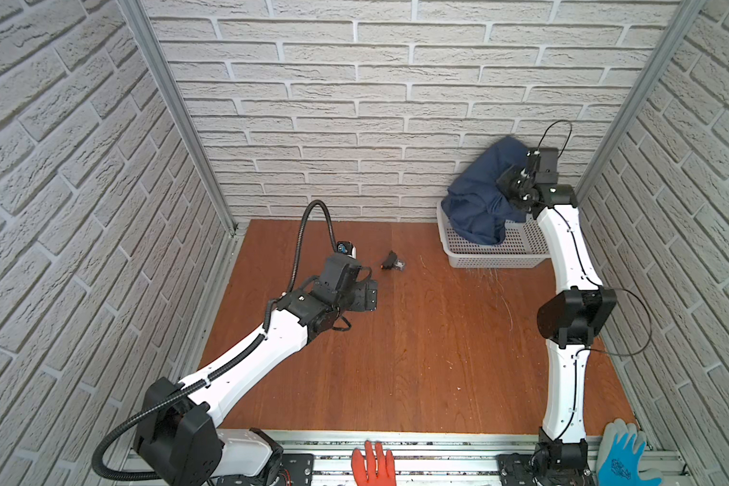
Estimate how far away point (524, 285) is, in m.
1.098
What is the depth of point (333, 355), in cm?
93.3
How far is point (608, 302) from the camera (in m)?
0.594
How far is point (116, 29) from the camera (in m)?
0.730
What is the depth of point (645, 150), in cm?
90.2
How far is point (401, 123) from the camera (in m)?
0.990
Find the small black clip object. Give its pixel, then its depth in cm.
(392, 262), 112.3 cm
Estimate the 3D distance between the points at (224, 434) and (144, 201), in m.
0.584
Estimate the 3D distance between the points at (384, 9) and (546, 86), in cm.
46.2
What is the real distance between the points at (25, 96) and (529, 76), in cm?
101.6
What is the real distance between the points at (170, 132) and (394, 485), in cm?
102.8
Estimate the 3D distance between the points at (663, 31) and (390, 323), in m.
0.973
